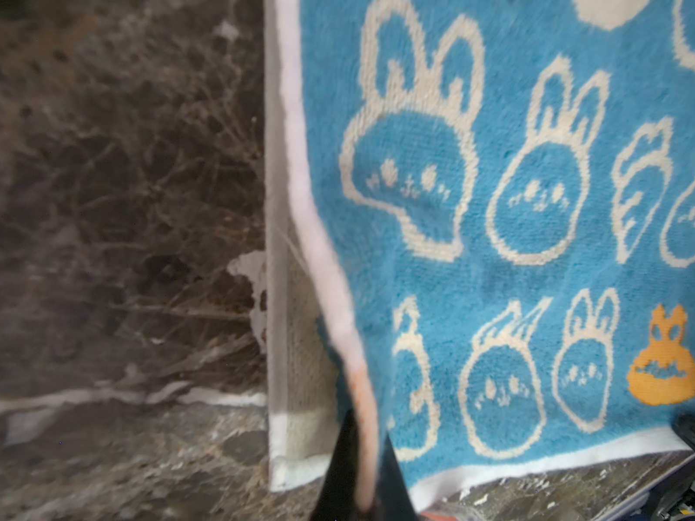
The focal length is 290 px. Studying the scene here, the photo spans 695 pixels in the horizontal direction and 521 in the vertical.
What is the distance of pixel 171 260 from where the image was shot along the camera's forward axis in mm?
80

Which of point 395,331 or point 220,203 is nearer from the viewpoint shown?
point 220,203

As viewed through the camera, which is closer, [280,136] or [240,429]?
[280,136]

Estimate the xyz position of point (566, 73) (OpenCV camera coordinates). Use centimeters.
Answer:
(7.3, -5.9, 9.4)

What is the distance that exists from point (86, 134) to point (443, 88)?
0.09 meters

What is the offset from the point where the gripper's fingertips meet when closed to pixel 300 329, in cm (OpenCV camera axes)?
(-1.9, -2.9, 0.5)

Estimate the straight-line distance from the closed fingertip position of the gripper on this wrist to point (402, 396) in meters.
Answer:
0.02

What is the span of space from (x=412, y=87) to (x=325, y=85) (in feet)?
0.08

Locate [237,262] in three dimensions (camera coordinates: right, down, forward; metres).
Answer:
(-0.031, 0.001, 0.085)

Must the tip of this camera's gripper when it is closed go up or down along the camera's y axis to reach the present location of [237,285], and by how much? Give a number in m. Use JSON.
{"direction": "up", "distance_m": 0.044}

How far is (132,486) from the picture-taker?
0.323ft

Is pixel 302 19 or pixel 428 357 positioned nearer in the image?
pixel 302 19

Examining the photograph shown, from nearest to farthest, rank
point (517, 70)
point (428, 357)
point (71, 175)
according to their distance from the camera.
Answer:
1. point (71, 175)
2. point (517, 70)
3. point (428, 357)

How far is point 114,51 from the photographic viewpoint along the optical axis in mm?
63

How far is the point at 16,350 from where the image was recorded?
2.97 inches

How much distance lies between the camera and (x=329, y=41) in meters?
0.07

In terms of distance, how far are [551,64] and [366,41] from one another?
64 millimetres

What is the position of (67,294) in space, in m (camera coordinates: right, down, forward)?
(-0.068, 0.008, 0.075)

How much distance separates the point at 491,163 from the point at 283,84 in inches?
2.68

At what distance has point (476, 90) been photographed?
0.284 feet

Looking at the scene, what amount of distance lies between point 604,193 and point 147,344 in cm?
17.0

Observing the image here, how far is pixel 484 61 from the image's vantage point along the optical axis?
0.278 feet

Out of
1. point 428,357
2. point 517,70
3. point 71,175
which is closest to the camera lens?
point 71,175

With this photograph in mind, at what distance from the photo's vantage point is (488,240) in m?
0.10

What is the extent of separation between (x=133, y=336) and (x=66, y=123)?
0.05 metres

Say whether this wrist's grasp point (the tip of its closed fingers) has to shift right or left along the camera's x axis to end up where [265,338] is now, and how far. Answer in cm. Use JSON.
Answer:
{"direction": "left", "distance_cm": 3.0}

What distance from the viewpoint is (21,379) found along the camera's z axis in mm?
78
